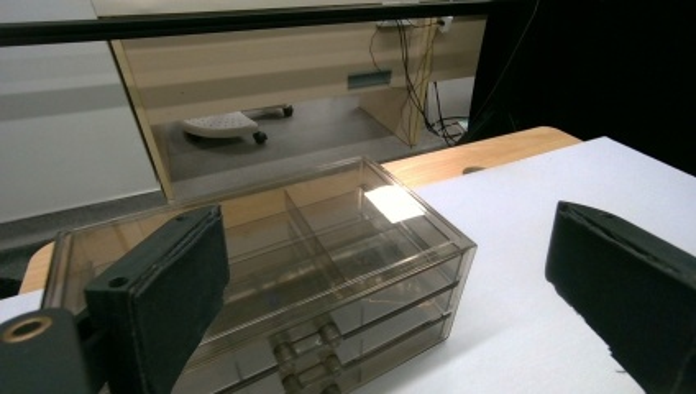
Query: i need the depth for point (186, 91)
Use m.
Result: 1.222
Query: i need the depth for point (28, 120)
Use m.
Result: 1.034
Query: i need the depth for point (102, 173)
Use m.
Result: 1.207
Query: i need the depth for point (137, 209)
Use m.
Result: 1.308
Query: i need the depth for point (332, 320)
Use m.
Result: 0.191
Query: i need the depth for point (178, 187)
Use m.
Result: 1.445
